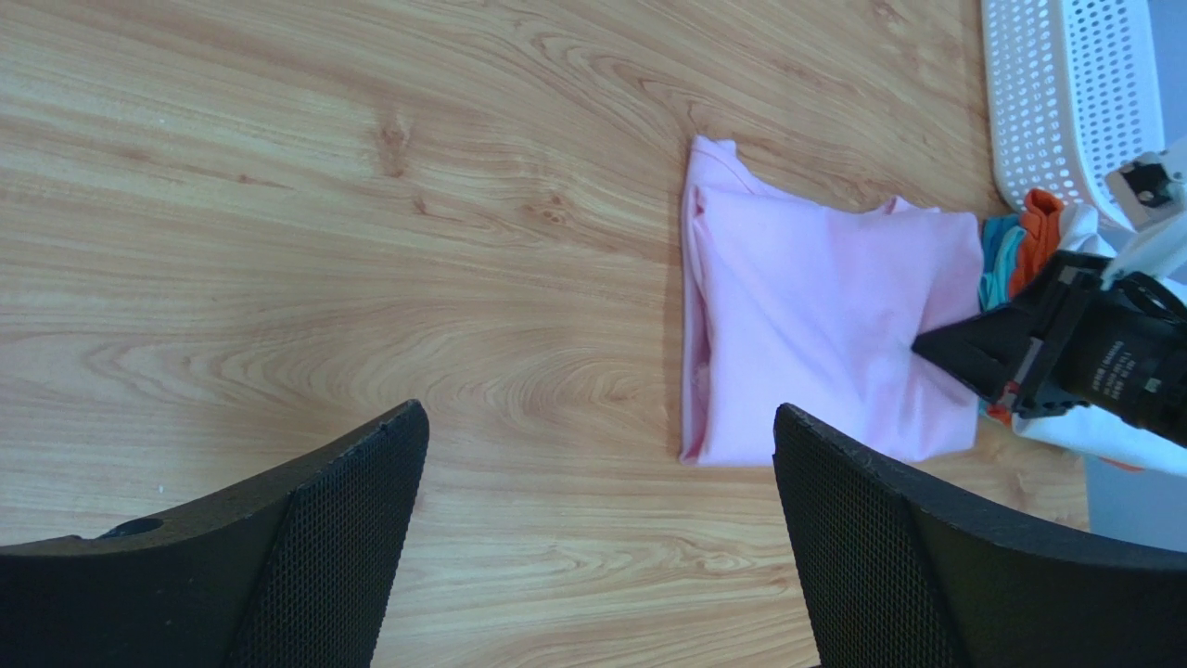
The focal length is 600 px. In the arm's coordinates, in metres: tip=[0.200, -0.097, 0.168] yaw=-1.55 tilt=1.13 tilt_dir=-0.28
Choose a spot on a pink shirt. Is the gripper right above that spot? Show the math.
Pink shirt: at (804, 334)
Spot straight below the gripper: (418, 427)
Error right in the image ≈ 0.251 m
Error up in the image ≈ 0.069 m
Image right, in the arm's axes = (cos(yaw), sin(yaw)) = (cos(-1.55), sin(-1.55)) = (0.021, -1.000)
Image up, in the arm's axes = (-sin(yaw), cos(yaw)) = (1.000, 0.021)
Move = error right * image right + error up * image up = 0.251 * (0.021, -1.000) + 0.069 * (1.000, 0.021) = (0.074, -0.250) m
New position = tip + move = (0.200, -0.097) + (0.074, -0.250) = (0.274, -0.347) m
Length of the move = sqrt(0.074^2 + (-0.250)^2) = 0.261 m
Lined up (within 0.02 m)? 0.261 >= 0.02, so no
